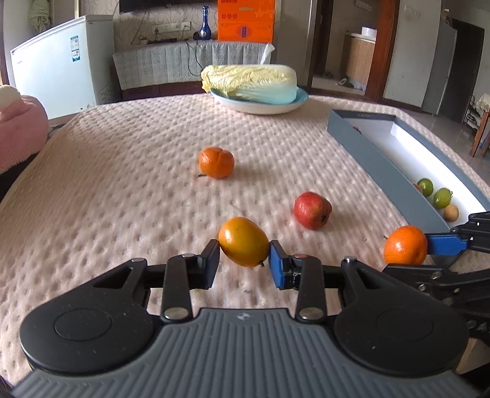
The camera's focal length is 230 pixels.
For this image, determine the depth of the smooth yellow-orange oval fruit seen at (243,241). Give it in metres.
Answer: 0.142 metres
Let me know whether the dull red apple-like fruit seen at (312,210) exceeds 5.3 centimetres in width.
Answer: nope
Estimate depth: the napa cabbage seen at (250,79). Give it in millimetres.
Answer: 407 millimetres
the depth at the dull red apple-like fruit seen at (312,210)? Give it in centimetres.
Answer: 19.8 centimetres
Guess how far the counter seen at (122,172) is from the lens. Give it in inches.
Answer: 10.5 inches
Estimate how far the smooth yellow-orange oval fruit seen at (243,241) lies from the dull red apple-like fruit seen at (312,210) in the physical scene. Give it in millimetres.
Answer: 84 millimetres
